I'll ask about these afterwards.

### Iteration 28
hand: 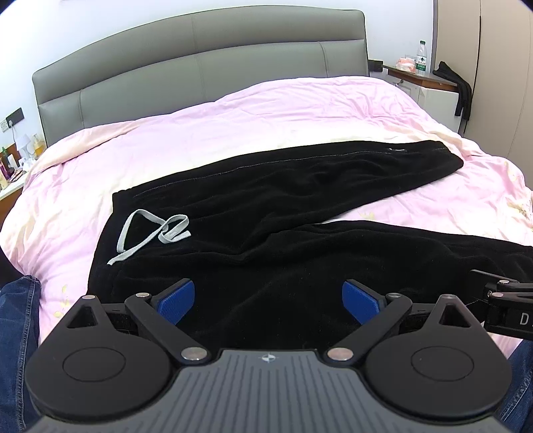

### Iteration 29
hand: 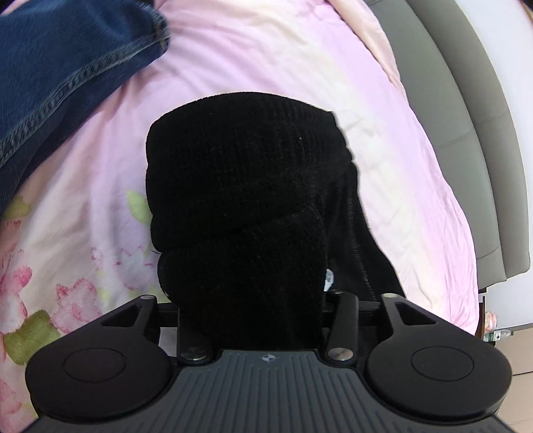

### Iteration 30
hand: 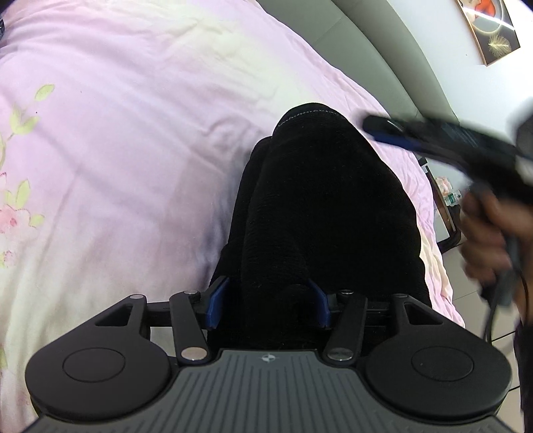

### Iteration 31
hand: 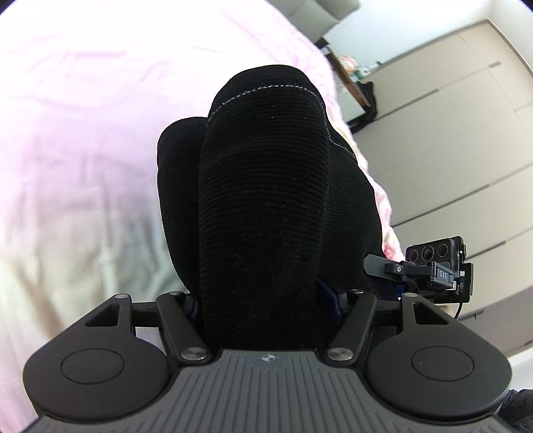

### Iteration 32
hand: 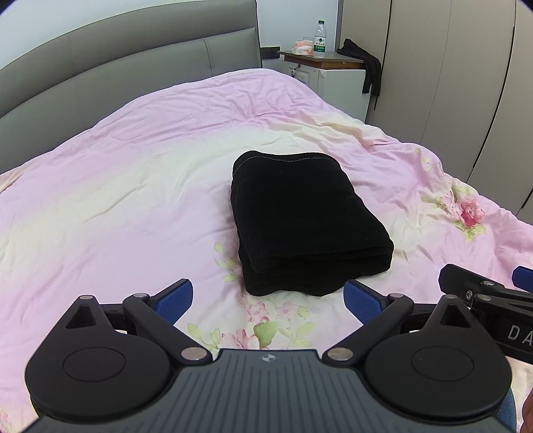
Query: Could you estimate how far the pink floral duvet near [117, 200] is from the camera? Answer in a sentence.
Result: In this image, the depth of the pink floral duvet near [117, 200] is roughly 48.5cm.
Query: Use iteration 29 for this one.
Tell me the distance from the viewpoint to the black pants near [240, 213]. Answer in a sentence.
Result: The black pants near [240, 213] appear at a camera distance of 7.3cm.
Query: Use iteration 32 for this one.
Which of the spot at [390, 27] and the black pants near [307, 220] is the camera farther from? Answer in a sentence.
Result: Of the spot at [390, 27] and the black pants near [307, 220], the one with the larger depth is the spot at [390, 27].
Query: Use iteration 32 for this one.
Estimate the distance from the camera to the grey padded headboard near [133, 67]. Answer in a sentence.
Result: Measured from the camera, the grey padded headboard near [133, 67] is 81.7cm away.
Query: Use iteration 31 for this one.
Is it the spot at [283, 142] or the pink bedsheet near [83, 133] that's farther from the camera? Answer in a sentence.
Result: Between the spot at [283, 142] and the pink bedsheet near [83, 133], the one lying at greater depth is the pink bedsheet near [83, 133].
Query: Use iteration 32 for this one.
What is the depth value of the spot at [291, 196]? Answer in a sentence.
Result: The distance from the camera to the spot at [291, 196] is 41.4cm.
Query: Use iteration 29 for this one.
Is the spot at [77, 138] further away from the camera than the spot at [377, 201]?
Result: No
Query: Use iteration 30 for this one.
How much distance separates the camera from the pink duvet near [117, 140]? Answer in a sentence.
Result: The pink duvet near [117, 140] is at a depth of 15.5cm.
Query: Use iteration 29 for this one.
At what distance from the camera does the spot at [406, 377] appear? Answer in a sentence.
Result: The depth at the spot at [406, 377] is 4.5cm.
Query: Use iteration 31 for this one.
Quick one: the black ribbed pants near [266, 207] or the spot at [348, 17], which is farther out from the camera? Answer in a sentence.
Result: Between the black ribbed pants near [266, 207] and the spot at [348, 17], the one that lies farther from the camera is the spot at [348, 17].
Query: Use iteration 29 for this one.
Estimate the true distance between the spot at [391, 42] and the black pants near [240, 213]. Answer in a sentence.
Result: Measured in 3D, the distance from the spot at [391, 42] to the black pants near [240, 213] is 104.2cm.
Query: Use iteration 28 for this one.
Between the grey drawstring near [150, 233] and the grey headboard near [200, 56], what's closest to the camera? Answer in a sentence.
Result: Of the grey drawstring near [150, 233] and the grey headboard near [200, 56], nearest the camera position is the grey drawstring.
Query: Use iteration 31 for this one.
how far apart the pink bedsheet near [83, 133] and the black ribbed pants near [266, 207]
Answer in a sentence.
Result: The distance separating the pink bedsheet near [83, 133] and the black ribbed pants near [266, 207] is roughly 23.2cm.
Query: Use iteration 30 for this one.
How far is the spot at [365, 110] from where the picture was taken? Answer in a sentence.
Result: The camera's distance to the spot at [365, 110] comes out to 71.8cm.
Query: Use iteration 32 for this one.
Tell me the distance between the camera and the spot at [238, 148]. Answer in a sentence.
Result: The spot at [238, 148] has a depth from the camera of 62.1cm.
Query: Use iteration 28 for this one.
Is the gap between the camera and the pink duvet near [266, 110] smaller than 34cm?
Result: No
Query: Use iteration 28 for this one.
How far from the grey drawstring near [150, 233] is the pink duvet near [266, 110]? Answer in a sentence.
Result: In the real scene, the pink duvet near [266, 110] and the grey drawstring near [150, 233] are separated by 59.1cm, point to point.
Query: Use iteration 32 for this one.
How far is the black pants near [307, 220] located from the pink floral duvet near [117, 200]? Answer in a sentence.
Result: Going straight from the black pants near [307, 220] to the pink floral duvet near [117, 200] covers 41.5cm.
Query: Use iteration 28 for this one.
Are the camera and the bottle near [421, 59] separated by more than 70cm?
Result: Yes
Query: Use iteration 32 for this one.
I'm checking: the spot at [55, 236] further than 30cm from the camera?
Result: Yes
